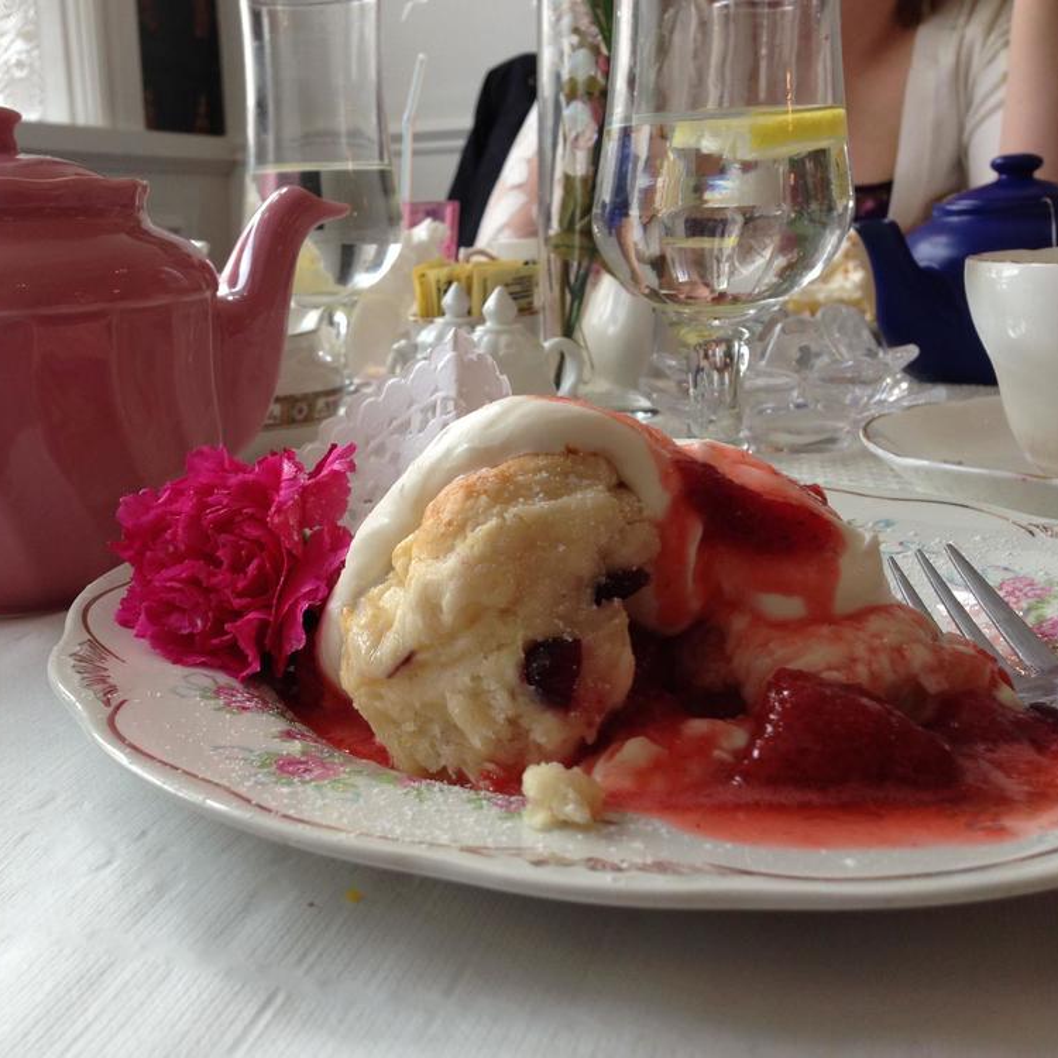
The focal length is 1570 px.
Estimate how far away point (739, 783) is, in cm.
27.3
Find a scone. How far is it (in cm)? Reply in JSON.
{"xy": [588, 566], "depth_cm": 29.2}
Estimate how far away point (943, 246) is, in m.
0.589
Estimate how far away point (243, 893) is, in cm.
27.1
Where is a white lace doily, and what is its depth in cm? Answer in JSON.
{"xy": [406, 419], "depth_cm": 42.1}
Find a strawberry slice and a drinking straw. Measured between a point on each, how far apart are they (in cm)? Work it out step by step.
Strawberry slice: pixel (838, 739), depth ~ 27.3 cm
Drinking straw: pixel (409, 129), depth ~ 73.1 cm
Gap in the image plane ~ 23.1 cm
Depth gap = 73.1 - 27.3 = 45.8 cm
Distance = sqrt(gap in the image plane**2 + depth gap**2) = sqrt(23.1**2 + 45.8**2) = 51.3 cm
